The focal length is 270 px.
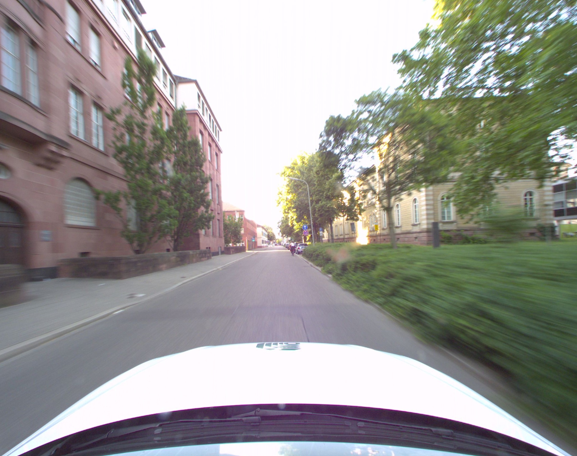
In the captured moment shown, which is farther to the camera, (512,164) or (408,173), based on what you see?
(512,164)

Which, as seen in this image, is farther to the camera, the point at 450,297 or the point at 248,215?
the point at 248,215

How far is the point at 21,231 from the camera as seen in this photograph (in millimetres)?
10015

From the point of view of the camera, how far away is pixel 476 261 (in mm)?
4854

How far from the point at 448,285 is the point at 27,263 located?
46.7 feet

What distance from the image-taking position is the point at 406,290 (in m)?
4.96

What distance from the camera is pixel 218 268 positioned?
693 inches

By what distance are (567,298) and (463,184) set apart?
21829 mm

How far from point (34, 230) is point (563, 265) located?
608 inches

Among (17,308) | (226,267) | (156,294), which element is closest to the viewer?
(17,308)

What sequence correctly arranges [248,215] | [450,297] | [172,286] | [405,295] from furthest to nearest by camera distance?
1. [248,215]
2. [172,286]
3. [405,295]
4. [450,297]

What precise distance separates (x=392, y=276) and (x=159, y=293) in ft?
24.7

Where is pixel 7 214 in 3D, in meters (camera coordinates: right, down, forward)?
(-11.64, -0.56, 10.50)

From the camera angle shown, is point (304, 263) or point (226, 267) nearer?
point (226, 267)

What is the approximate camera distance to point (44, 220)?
1081cm

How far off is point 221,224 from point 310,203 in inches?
503

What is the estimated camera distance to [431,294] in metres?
4.25

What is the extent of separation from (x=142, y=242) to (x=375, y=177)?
14.0m

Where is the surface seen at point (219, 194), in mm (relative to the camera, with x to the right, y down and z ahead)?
(-9551, -4506, 36615)

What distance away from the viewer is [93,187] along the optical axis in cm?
1394

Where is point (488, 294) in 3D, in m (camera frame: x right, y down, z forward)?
(2.10, 0.70, 2.92)

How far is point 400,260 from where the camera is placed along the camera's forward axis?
6.84 meters

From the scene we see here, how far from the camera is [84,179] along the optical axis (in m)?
13.3
